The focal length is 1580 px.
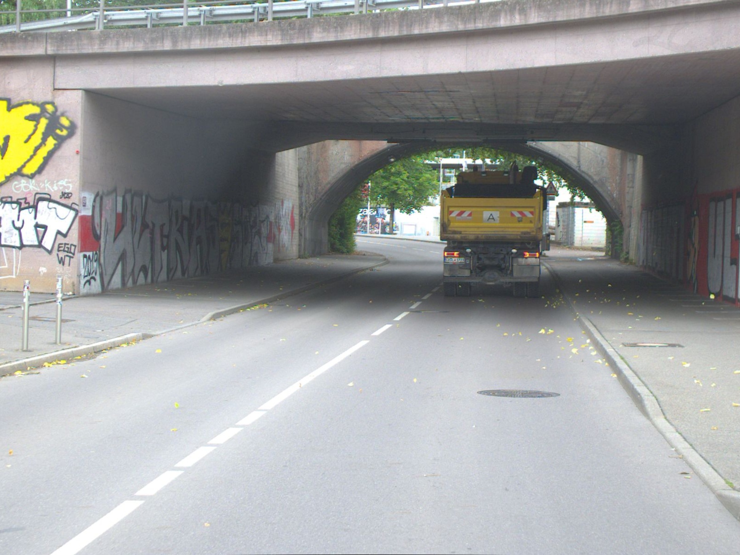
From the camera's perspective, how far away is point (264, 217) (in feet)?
182

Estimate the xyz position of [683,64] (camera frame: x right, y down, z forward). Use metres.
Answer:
(5.46, -3.68, 27.65)

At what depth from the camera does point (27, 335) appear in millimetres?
23015

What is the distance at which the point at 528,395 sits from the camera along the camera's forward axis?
16.7 m

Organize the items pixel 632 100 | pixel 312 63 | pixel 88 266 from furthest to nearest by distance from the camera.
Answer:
pixel 632 100 > pixel 88 266 > pixel 312 63

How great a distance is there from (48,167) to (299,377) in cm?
1765

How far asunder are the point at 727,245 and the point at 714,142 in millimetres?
4309

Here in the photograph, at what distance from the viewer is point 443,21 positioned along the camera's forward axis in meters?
29.2

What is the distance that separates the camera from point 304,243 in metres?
66.7

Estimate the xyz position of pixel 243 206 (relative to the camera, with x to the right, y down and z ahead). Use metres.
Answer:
(-4.11, -2.28, 51.60)

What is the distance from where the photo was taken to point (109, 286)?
3526 cm

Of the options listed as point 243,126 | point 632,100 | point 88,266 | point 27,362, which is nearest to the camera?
point 27,362

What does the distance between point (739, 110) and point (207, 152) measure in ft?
52.6

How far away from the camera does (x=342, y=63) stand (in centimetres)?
3113

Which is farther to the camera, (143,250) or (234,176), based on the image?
(234,176)

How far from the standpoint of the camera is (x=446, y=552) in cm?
816

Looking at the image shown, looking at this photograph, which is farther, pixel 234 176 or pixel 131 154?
pixel 234 176

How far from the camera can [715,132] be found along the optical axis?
41331mm

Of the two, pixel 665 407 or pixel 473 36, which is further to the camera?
pixel 473 36

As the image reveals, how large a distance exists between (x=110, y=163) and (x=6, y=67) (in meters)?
3.06

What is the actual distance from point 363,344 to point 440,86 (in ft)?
33.3

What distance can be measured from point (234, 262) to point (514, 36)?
23109 mm

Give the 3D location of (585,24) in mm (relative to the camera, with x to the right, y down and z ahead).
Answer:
(3735, -4359, 27509)
